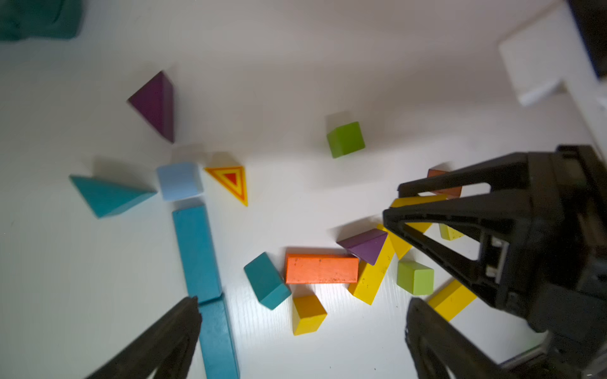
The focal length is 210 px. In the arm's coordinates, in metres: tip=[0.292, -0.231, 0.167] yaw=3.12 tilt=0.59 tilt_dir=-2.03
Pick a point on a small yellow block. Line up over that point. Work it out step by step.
Small yellow block: at (309, 314)
Going straight down, the gripper lands at: (266, 244)
Offset right in the picture ≈ 0.040 m
Offset up in the picture ≈ -0.064 m
Picture right, in the arm's axes = (cos(yaw), sin(yaw)) = (cos(3.12), sin(3.12)) = (-1.000, 0.022)
Picture up, in the arm's axes = (-sin(yaw), cos(yaw)) = (-0.022, -1.000)
Move = offset right × picture right + offset up × picture up = 0.040 × (-1.000, 0.022) + (-0.064) × (-0.022, -1.000) = (-0.039, 0.065) m
Goal = tip + move = (0.292, -0.231) + (-0.039, 0.065) = (0.253, -0.166) m
Distance to move = √((-0.039)² + 0.065²) = 0.076 m
Lined up already (within 0.02 m)? 0.076 ≥ 0.02, so no
